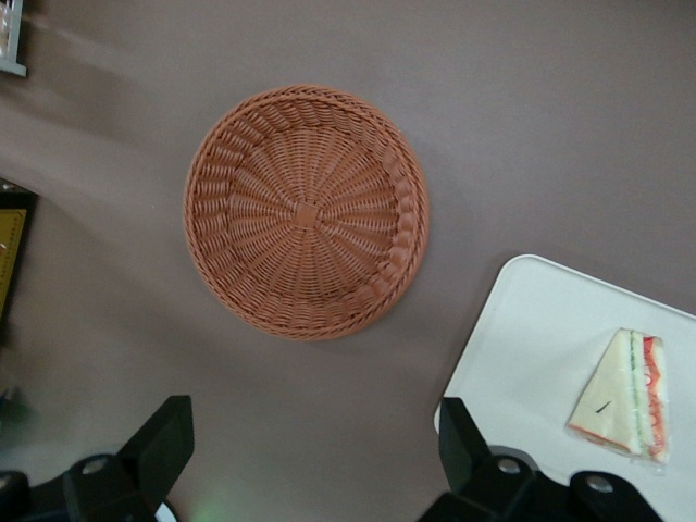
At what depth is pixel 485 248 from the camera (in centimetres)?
51.4

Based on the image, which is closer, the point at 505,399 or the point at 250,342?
the point at 505,399

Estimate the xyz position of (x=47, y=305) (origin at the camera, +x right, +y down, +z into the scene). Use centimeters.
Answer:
(-44.9, 5.7, 61.9)

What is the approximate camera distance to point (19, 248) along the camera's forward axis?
602 millimetres

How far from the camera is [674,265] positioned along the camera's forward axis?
1.591ft

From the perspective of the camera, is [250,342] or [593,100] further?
[250,342]

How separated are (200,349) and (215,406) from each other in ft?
0.280

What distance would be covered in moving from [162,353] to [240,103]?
0.365 meters

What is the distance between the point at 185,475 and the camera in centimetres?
62.5

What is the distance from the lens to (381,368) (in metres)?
0.556

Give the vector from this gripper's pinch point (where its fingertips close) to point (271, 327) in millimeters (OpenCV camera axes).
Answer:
(-85, 22, 351)

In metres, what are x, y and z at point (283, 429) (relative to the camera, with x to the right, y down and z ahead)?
(-0.095, 0.228, 0.590)

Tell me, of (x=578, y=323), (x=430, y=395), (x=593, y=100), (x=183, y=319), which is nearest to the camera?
(x=593, y=100)

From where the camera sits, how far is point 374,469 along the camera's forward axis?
57.8cm

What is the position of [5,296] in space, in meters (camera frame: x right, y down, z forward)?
(-0.503, 0.043, 0.611)

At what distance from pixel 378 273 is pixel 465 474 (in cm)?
40.5

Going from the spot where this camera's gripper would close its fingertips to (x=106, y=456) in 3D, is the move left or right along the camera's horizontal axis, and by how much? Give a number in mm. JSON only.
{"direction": "left", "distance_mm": 51}

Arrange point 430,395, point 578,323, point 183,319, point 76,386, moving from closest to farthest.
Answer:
1. point 578,323
2. point 430,395
3. point 183,319
4. point 76,386

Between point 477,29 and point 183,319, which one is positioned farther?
point 183,319

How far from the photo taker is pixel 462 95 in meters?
0.494

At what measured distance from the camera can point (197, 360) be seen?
0.595 meters

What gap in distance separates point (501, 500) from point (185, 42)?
23.93 inches

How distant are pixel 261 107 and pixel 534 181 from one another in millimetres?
328

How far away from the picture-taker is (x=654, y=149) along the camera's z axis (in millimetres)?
472

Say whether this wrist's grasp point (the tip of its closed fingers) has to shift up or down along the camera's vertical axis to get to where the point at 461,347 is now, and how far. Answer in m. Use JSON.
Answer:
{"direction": "down", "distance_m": 0.050}

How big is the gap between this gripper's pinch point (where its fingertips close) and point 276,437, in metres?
0.479

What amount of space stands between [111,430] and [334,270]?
0.430 m
